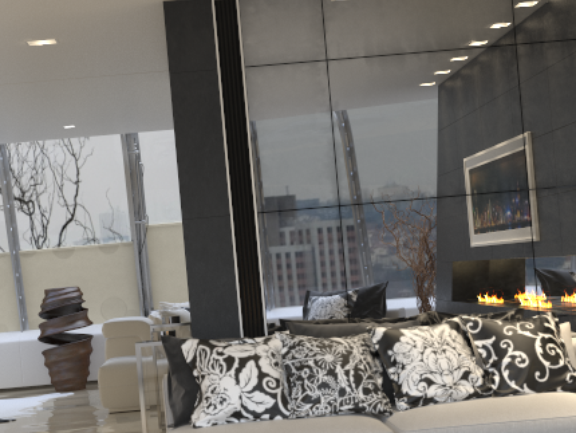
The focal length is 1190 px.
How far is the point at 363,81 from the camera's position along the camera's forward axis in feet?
23.7

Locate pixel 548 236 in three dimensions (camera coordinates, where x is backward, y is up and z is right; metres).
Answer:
(-7.27, -0.13, 1.57)

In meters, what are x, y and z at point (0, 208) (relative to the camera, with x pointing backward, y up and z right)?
(-14.62, 0.10, -3.57)

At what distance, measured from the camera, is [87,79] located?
9.63 meters

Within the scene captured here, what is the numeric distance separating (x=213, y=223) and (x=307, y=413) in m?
1.47

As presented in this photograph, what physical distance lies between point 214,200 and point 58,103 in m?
4.08

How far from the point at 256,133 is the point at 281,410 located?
179 centimetres

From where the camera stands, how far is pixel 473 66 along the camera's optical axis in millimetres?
7287

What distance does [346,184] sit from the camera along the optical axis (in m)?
7.19

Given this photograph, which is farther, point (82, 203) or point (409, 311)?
point (82, 203)

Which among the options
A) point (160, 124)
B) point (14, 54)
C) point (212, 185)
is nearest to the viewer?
point (212, 185)

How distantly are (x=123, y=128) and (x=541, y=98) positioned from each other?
21.3 feet

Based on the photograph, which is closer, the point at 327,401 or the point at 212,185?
the point at 327,401

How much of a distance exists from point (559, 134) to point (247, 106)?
1.89 meters

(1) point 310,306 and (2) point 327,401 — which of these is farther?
(1) point 310,306

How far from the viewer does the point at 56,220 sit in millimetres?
14727

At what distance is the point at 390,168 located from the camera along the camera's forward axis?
284 inches

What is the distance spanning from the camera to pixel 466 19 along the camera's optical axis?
730 cm

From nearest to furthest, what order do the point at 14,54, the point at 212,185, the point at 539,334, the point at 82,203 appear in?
1. the point at 539,334
2. the point at 212,185
3. the point at 14,54
4. the point at 82,203

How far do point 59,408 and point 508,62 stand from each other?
6.67 m

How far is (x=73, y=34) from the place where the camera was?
308 inches

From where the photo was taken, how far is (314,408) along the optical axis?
20.3 feet

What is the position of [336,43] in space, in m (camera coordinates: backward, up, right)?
(-7.23, 1.03, 0.29)
